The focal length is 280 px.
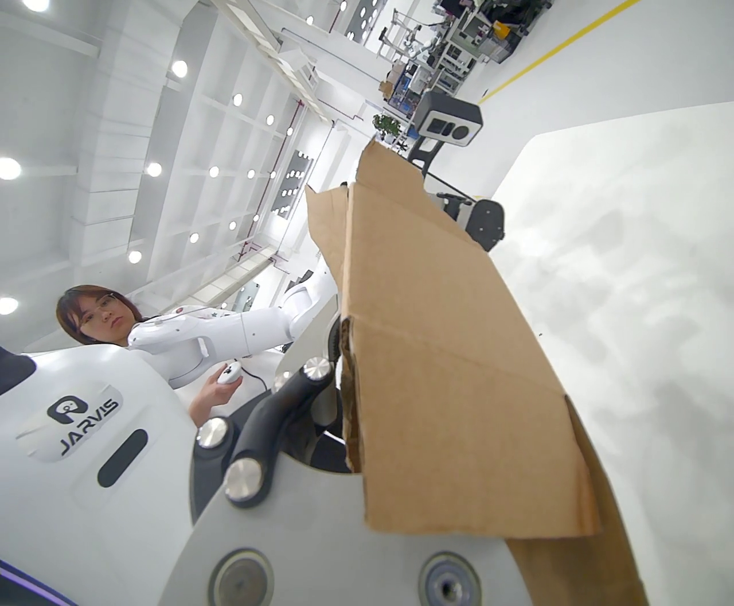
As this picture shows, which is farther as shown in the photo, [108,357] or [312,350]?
[108,357]

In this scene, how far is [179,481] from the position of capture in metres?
0.315

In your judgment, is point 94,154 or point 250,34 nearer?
point 94,154

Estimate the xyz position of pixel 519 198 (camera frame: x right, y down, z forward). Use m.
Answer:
(0.298, -0.170, 0.510)

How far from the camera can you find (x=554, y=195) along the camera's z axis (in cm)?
42.3

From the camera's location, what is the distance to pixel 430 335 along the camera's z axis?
2.91 inches

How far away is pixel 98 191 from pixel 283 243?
11.744 feet

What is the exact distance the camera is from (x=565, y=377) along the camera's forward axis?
0.284 m

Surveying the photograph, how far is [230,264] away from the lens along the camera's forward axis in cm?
665.8

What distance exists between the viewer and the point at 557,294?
342mm

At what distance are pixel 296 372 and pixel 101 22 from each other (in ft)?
15.004

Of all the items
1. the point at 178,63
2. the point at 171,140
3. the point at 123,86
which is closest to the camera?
the point at 123,86

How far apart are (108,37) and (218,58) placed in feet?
5.420

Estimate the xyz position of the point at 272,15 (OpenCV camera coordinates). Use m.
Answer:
(-1.426, -4.231, 3.936)

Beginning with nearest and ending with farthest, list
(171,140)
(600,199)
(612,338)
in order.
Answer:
(612,338) < (600,199) < (171,140)

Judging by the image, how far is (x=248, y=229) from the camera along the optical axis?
22.502ft

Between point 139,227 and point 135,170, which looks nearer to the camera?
point 135,170

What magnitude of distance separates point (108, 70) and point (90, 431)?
453.0 cm

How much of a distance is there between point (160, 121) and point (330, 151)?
3.424 metres

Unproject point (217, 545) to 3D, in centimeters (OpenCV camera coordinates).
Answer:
(-2.7, 4.8, 4.6)

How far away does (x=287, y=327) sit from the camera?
1.871 ft

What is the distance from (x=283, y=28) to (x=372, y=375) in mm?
6004

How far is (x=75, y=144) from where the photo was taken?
3.005m
